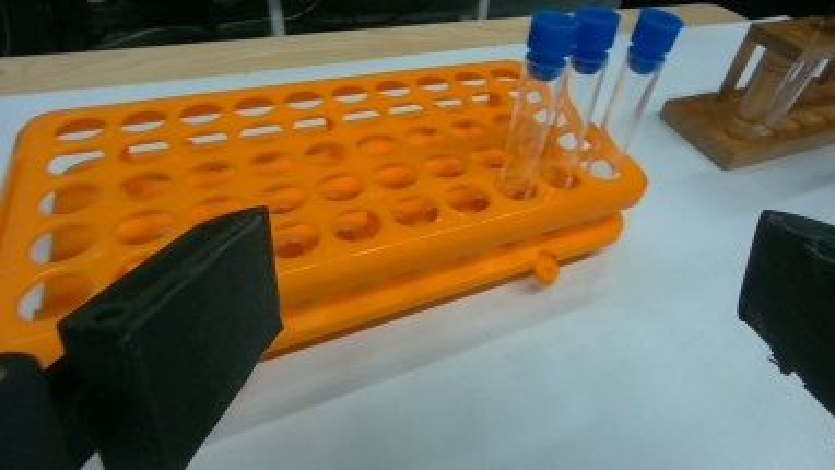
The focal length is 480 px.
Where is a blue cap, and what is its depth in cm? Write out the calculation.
Position in the image: (659, 27)
Opposite edges: (635, 33), (668, 50)
Size in pixels = sqrt((668 - 635)**2 + (50 - 33)**2) = 37 px
Real size ~ 1.3 cm
Depth = focal length * real size / size in pixels = 480 * 1.3 / 37 = 16.9 cm
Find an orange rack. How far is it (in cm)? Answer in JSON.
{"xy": [366, 154], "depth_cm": 20.3}
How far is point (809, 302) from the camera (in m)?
0.071
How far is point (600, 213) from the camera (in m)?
0.208
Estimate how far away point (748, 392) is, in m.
0.195
